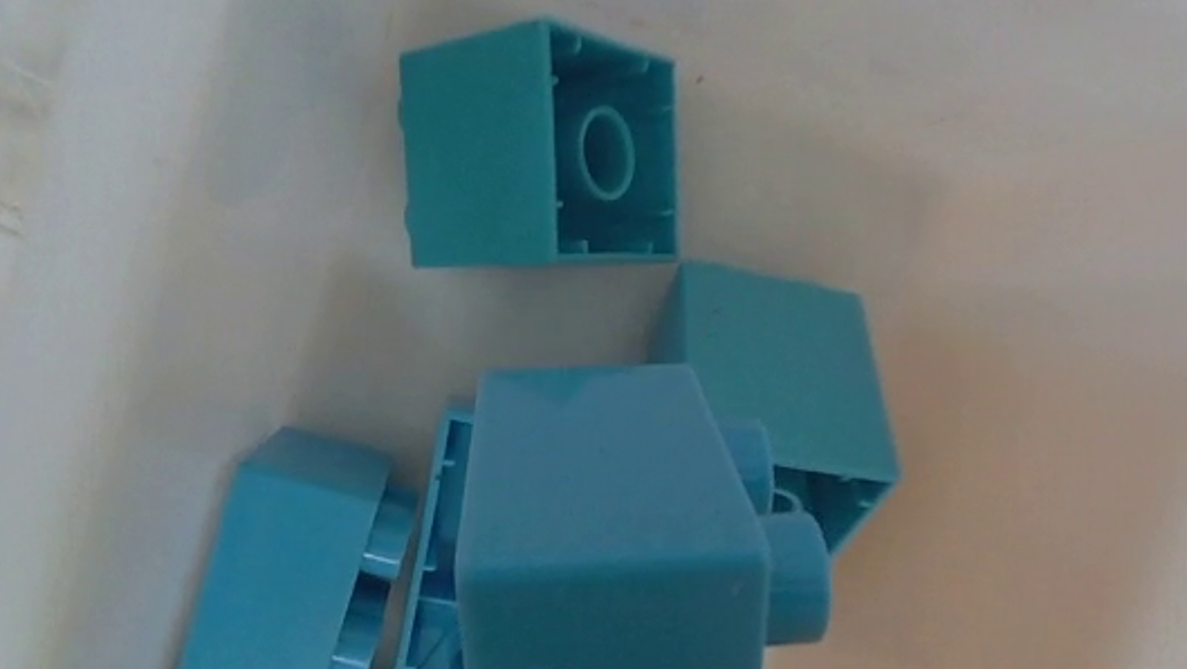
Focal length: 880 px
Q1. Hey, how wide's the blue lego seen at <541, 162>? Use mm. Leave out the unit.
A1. 41

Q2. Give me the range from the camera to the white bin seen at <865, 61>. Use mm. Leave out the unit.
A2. 156

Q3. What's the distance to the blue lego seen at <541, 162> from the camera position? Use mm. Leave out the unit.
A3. 118

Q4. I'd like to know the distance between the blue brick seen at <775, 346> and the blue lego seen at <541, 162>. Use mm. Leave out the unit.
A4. 45

